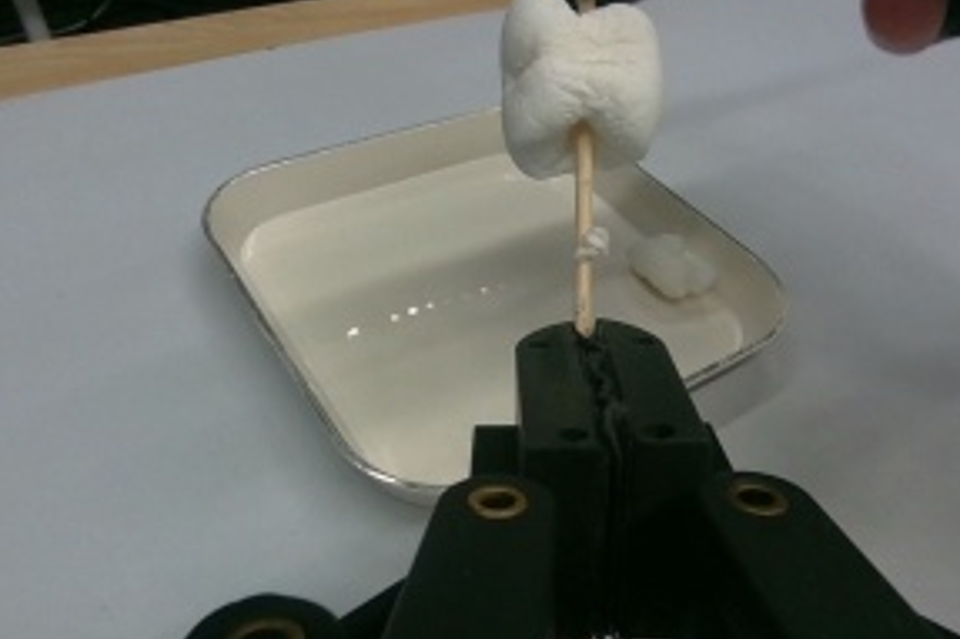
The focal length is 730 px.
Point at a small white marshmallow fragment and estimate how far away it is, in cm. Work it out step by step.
Location: (674, 262)
Edge pixels: (641, 241), (703, 293)
Apparent size = √((703 − 641)² + (293 − 241)²) = 81 px
Physical size ≈ 2.9 cm
Distance from the camera = focal length × physical size ÷ apparent size = 730 × 2.9 ÷ 81 = 26.1 cm
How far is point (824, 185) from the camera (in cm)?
31.2
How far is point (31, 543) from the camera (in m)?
0.174
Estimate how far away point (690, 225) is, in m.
0.257
